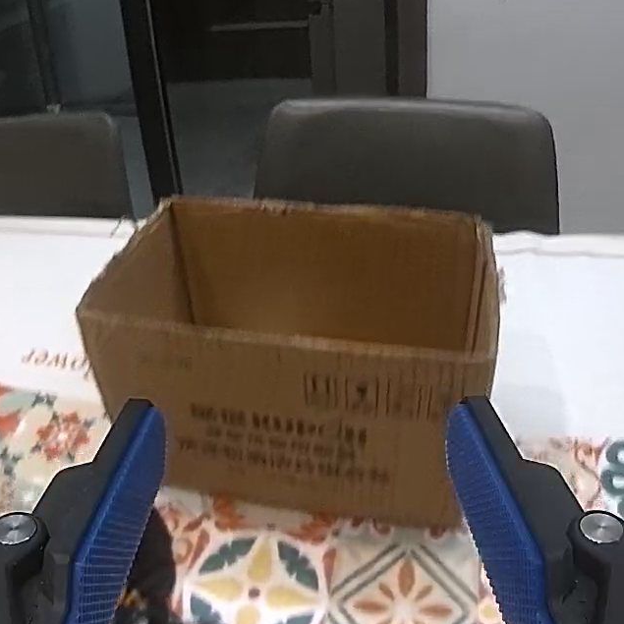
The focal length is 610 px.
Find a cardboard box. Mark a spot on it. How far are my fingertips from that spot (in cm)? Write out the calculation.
Where the fingertips would meet: at (310, 417), depth ≈ 12.9 cm
Cardboard box: at (304, 347), depth ≈ 29.2 cm
Ahead = object depth − fingertip depth = 29.2 − 12.9 = 16.3 cm
Right of the fingertips ≈ -0.2 cm
Down from the fingertips ≈ 1.0 cm
Total distance = √(ahead² + right² + down²) = √(16.3² + (-0.2)² + 1.0²) = 16.3 cm
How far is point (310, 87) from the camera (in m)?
3.296
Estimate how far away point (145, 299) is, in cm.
41.0
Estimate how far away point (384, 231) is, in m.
0.412
